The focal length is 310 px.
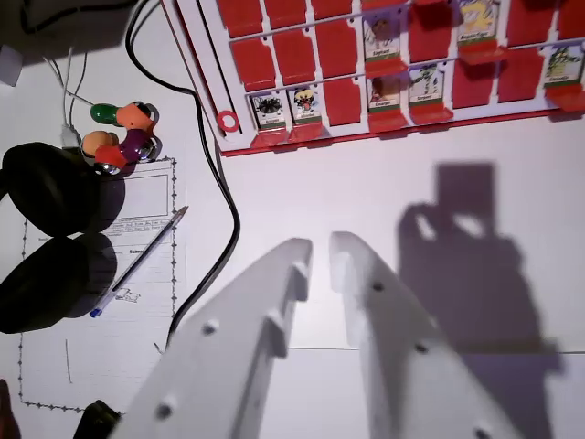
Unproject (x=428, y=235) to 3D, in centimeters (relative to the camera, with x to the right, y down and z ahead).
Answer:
(10.8, 2.2, 25.4)

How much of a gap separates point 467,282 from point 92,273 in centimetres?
34.5

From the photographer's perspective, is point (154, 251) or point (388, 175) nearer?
point (388, 175)

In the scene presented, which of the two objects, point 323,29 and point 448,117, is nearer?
point 323,29

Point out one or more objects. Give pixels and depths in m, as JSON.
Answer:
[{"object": "bare table", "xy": [366, 192], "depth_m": 0.269}, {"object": "red board", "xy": [384, 69], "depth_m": 0.231}]

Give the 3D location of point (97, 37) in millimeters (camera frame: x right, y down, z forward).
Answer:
(-220, -191, 355)

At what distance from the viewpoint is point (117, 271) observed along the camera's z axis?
0.315 metres

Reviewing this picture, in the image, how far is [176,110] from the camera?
0.321 metres

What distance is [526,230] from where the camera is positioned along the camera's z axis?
238mm

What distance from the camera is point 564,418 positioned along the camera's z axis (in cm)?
21.7

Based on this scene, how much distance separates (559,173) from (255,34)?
24.8 cm

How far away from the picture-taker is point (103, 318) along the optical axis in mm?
313

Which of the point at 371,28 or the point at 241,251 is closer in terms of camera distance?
the point at 371,28

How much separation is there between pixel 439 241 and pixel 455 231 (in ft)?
0.048

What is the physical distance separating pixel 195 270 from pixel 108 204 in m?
0.120

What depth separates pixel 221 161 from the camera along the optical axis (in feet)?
0.996

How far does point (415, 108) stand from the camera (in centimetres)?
25.0

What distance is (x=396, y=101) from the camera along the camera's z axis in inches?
9.78
